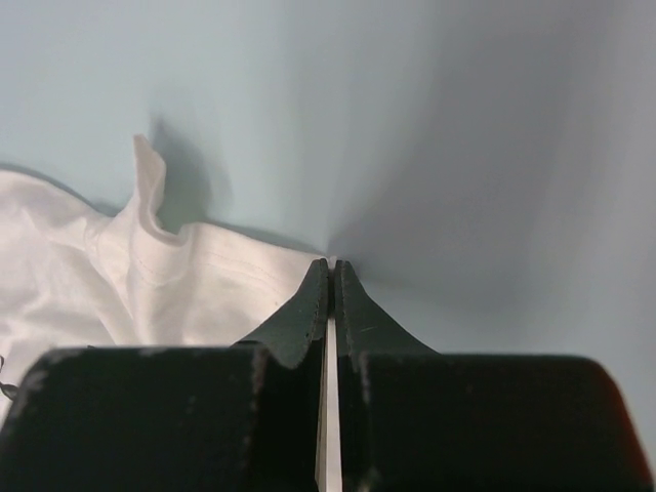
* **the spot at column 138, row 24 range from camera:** 153 mm
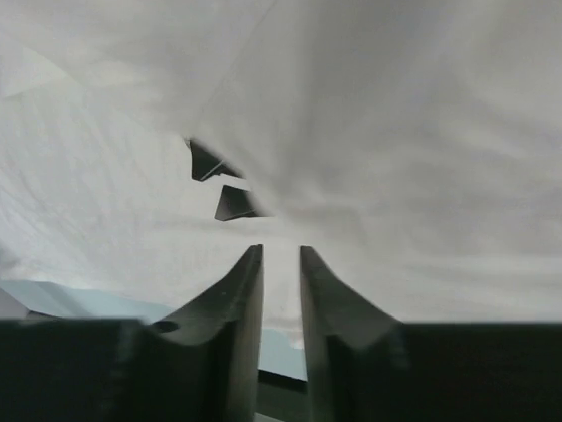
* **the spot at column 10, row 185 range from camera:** 337 mm
